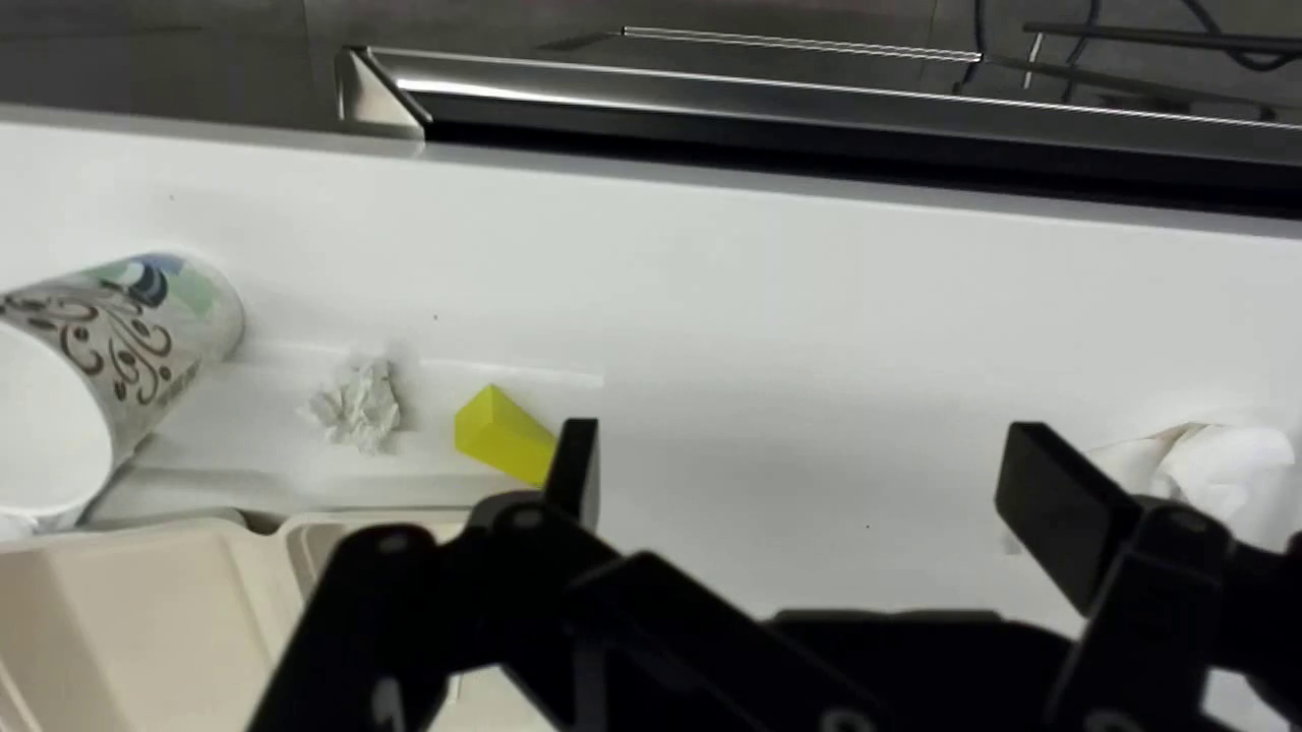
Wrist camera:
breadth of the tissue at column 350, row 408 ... 42 mm
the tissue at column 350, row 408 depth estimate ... 373 mm
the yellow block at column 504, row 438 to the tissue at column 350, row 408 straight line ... 78 mm
